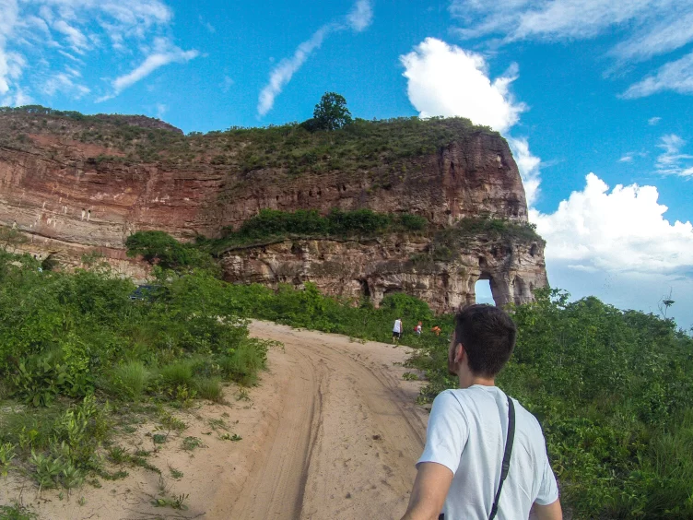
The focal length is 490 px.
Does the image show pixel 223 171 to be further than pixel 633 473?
Yes

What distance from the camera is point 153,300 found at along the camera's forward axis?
34.4 ft

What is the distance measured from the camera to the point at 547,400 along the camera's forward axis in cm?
678

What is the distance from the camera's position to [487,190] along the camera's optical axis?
34.9 metres

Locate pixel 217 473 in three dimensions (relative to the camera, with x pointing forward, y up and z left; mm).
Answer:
(4941, -2186, 1322)

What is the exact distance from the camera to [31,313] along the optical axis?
6.55 m

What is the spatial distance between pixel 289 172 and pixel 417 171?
11219 mm

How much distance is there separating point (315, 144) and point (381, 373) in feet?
124

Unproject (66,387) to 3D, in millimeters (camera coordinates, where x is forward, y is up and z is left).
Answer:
(5654, -1533, 3362)

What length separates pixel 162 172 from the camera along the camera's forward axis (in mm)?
43407

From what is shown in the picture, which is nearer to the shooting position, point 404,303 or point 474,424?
point 474,424

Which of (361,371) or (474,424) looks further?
(361,371)

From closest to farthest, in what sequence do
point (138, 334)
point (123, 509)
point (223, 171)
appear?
point (123, 509) < point (138, 334) < point (223, 171)

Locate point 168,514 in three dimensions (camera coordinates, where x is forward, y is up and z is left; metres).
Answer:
(4.06, -2.16, 1.52)

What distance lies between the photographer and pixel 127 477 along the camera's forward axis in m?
4.41

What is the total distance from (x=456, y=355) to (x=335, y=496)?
3.29m

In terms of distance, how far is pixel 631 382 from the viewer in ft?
24.6

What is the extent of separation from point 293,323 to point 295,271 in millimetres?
13201

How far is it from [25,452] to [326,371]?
6702mm

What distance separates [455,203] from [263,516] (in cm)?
3227

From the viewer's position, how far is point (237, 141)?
157 ft

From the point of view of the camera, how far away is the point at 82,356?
6.02 m

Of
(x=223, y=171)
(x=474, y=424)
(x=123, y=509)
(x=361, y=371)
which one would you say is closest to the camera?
(x=474, y=424)
